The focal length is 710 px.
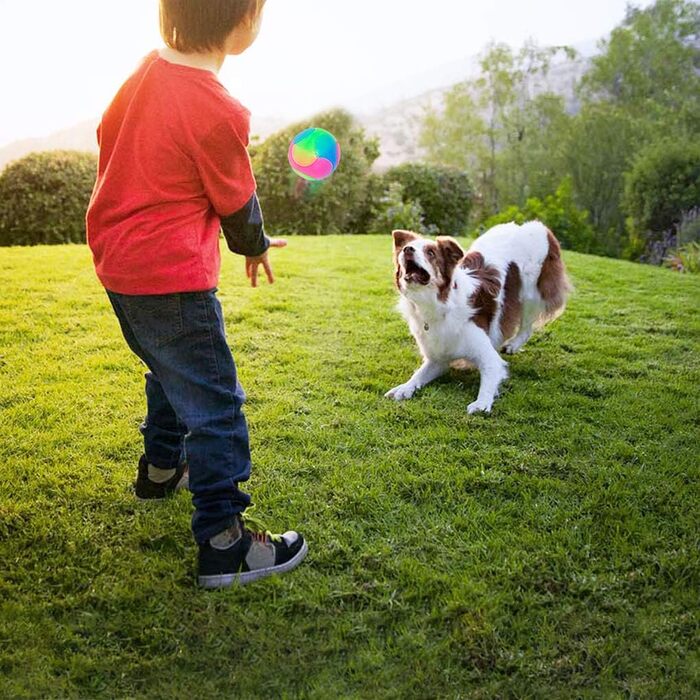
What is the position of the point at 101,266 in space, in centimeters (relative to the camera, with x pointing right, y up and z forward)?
(-71, 24, 204)

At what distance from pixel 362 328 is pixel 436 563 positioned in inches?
109

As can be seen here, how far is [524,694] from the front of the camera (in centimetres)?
173

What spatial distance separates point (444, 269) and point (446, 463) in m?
1.18

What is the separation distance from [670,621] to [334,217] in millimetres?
9400

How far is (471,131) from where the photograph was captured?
965 inches

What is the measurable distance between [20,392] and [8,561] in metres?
1.45

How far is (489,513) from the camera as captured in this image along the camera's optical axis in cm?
253

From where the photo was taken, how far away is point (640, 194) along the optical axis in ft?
43.8

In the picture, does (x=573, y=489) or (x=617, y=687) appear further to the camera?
(x=573, y=489)

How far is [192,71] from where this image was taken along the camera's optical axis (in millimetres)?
1917

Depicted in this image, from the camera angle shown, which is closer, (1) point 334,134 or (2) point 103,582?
(2) point 103,582

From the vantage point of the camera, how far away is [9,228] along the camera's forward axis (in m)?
8.71

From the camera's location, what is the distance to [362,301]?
5.60 meters

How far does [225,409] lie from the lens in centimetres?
211

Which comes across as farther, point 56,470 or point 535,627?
point 56,470

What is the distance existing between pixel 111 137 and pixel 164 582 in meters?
1.31

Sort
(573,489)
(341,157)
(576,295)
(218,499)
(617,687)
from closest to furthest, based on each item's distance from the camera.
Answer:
(617,687) → (218,499) → (573,489) → (576,295) → (341,157)

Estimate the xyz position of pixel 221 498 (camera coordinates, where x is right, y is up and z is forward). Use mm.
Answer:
(-380, -440, 2115)

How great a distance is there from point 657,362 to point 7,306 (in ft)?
13.8

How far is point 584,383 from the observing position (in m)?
3.82

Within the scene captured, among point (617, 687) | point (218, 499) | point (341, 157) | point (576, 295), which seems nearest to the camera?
point (617, 687)

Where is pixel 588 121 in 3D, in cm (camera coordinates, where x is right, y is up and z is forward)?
(651, 624, 1950)
